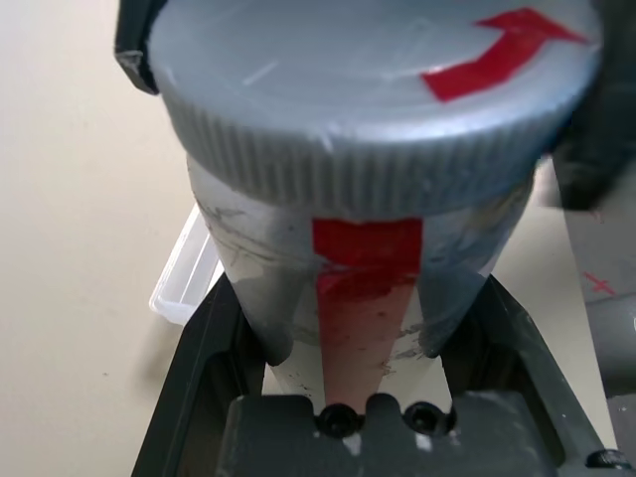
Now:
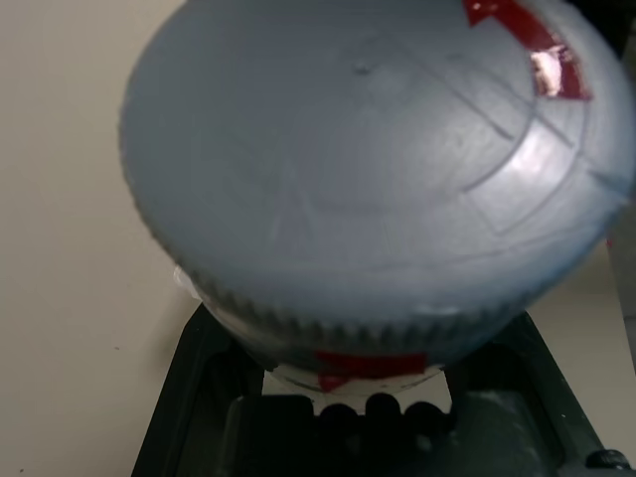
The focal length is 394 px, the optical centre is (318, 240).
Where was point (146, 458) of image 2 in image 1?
on the gripper
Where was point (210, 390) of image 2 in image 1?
on the gripper
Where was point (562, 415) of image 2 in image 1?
on the gripper
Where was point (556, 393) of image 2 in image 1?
on the gripper
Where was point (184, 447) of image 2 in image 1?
on the gripper
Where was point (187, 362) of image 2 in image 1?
on the gripper
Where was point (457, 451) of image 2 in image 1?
on the gripper
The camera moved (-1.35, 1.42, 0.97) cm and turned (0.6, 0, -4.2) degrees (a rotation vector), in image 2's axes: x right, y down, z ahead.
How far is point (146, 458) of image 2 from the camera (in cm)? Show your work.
Match in image 1: it moves with the camera, so can't triangulate
Depth ≈ 6.5 cm
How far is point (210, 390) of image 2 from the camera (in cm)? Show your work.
Match in image 1: it moves with the camera, so can't triangulate
Depth ≈ 8.1 cm
